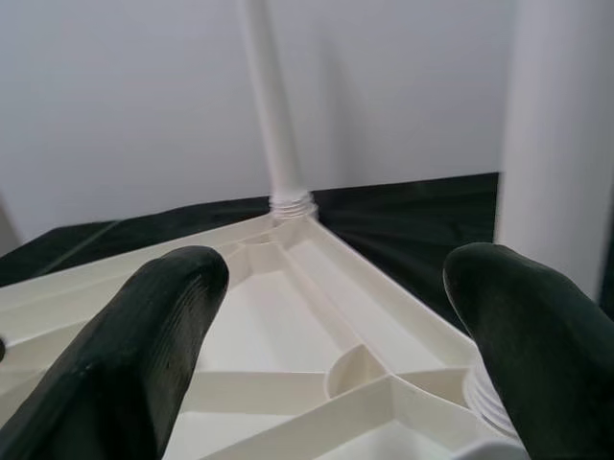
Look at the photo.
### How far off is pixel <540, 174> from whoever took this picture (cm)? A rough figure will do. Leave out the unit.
13

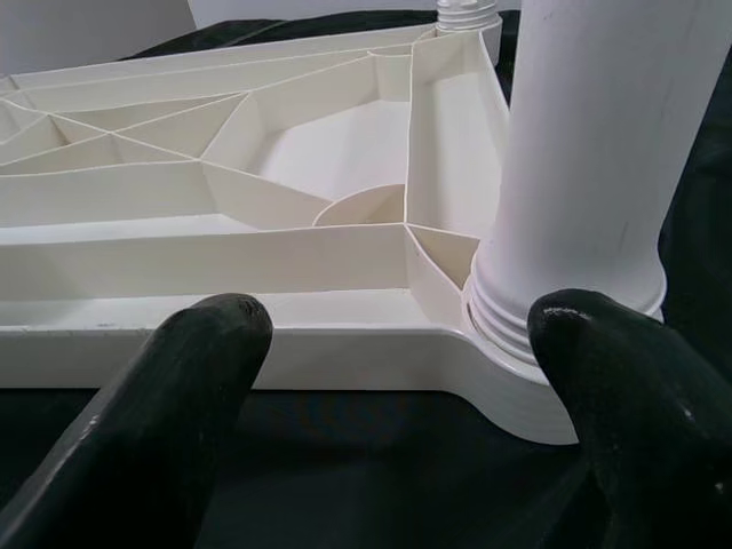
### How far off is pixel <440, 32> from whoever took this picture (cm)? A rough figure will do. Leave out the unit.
37

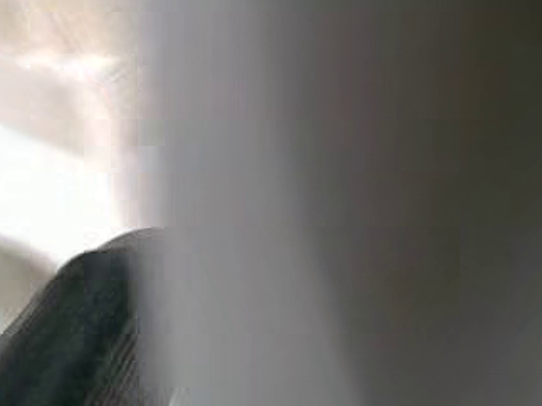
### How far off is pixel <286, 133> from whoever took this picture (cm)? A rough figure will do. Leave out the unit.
5

